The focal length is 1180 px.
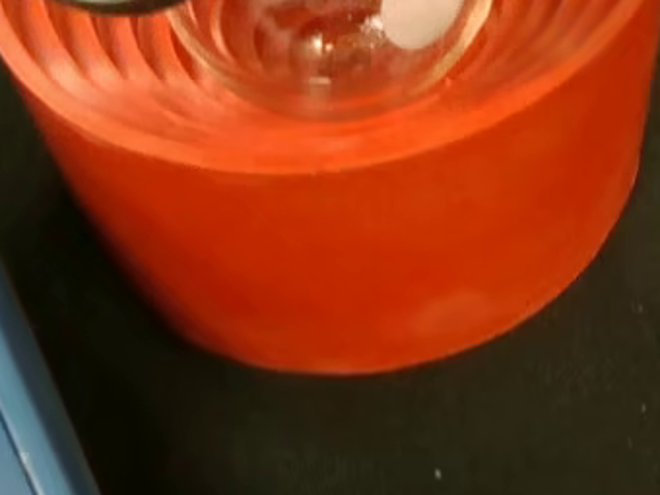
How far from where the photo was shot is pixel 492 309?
168mm

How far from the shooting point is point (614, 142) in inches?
6.40

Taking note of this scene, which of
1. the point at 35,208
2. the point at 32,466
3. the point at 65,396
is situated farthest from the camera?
the point at 35,208

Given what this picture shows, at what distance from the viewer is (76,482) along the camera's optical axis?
0.13 meters

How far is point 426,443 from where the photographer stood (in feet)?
0.55

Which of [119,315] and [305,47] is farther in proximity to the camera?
[119,315]

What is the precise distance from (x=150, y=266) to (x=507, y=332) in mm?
53

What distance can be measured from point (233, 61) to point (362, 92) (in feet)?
0.06

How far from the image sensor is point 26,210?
0.20 meters

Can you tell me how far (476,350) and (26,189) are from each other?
0.08 m

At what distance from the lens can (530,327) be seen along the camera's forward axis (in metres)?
0.17

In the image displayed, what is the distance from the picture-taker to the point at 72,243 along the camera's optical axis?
19.1 cm

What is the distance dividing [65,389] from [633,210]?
0.09 metres

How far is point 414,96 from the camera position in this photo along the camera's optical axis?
0.15 m

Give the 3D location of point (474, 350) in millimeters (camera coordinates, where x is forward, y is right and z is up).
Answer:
(174, 21, -15)

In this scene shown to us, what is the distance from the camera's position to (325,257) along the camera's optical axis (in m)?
0.15

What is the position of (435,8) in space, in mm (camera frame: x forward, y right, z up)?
(151, 13, 30)

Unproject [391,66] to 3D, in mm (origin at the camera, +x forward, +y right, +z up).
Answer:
(153, 8, 23)

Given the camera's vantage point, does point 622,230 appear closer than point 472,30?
No

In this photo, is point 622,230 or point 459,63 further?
point 622,230

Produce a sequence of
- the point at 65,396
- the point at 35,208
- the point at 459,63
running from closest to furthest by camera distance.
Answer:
1. the point at 459,63
2. the point at 65,396
3. the point at 35,208
